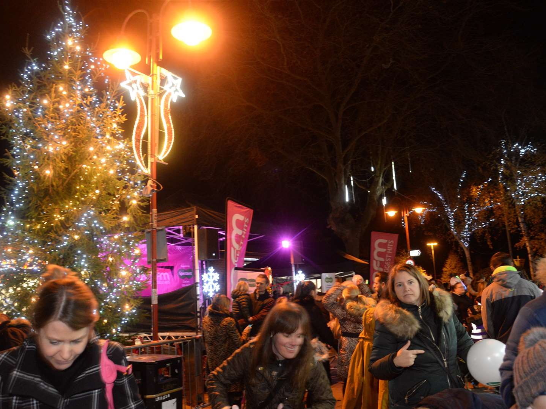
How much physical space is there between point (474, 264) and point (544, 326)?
155 feet

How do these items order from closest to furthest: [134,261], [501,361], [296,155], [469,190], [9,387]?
[9,387] < [501,361] < [134,261] < [296,155] < [469,190]

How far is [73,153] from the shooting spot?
28.6 feet

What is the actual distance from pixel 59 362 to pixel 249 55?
1783 cm

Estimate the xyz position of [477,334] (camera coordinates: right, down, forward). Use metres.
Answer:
(4.05, 2.57, 9.37)

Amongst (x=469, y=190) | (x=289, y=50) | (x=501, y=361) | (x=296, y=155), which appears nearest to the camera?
(x=501, y=361)

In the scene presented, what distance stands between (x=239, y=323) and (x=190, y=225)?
10.3 ft

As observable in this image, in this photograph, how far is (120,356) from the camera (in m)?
2.39

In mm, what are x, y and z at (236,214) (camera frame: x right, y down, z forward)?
(-841, 220, 10723)

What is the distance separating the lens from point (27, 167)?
8.53 metres

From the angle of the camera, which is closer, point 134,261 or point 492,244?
point 134,261

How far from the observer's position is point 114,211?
30.2 feet

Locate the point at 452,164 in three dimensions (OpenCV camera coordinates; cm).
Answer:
(801, -177, 2110)

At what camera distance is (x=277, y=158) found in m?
22.1

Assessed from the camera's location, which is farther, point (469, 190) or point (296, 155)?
point (469, 190)

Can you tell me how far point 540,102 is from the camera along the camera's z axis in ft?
64.9

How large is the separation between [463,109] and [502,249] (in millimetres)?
28109

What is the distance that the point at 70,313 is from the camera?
2.22 metres

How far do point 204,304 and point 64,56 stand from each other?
21.5 ft

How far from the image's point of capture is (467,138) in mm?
20037

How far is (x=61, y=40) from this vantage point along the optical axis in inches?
359

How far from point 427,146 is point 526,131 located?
10.3 meters

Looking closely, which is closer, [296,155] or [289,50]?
[289,50]
